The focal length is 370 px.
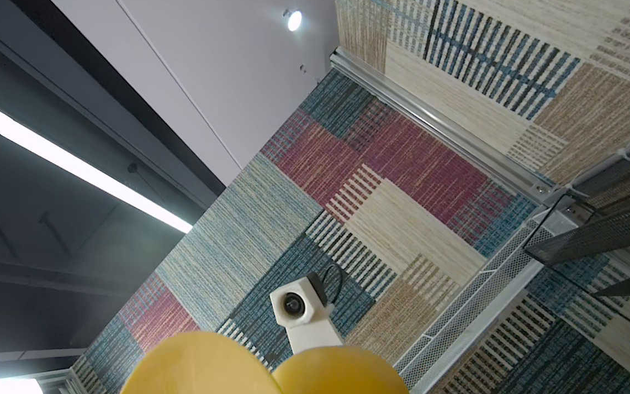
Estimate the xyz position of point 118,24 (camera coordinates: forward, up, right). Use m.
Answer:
(1.607, 0.729, -0.889)

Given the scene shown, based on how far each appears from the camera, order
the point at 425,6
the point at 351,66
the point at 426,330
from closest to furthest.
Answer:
the point at 425,6 → the point at 426,330 → the point at 351,66

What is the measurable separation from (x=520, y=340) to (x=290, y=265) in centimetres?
46.6

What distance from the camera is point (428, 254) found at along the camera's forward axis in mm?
848

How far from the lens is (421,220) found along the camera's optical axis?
2.850 feet

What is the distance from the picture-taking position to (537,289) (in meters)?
0.813

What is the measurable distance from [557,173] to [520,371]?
1.161 feet

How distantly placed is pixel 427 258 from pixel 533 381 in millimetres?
276

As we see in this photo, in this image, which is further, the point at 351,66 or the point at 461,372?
the point at 351,66

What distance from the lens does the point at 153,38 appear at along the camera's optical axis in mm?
1799

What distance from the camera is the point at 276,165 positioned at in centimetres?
93.1

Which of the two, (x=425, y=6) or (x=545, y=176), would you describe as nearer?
(x=425, y=6)

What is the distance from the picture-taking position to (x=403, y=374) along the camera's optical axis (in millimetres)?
724

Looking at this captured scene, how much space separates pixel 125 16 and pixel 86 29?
0.619 ft

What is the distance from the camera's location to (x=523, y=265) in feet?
2.411

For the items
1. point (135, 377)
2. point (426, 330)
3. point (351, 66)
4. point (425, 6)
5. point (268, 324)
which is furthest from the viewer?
point (351, 66)

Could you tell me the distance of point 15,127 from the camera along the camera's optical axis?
1.428 meters

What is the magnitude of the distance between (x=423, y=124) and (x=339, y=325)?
464 mm

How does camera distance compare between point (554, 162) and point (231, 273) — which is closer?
point (554, 162)

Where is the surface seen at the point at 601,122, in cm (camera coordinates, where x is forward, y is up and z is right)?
(64.9, 9.6, 40.5)

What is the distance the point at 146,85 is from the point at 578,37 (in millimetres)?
1875

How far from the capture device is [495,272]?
0.735m

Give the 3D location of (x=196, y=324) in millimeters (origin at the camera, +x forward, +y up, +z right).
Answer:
(830, -284, -283)
